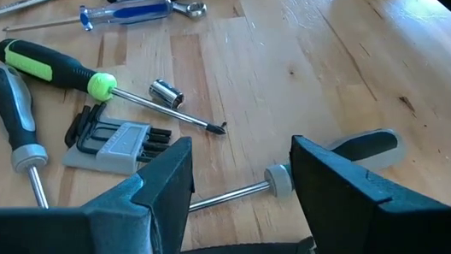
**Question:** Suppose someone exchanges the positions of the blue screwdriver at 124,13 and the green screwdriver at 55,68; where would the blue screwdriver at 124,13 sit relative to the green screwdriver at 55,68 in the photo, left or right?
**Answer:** left

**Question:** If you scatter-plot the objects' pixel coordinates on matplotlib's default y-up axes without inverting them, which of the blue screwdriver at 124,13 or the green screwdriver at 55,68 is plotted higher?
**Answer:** the green screwdriver

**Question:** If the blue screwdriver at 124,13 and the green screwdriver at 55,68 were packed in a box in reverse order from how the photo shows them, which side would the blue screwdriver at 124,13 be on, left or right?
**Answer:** left

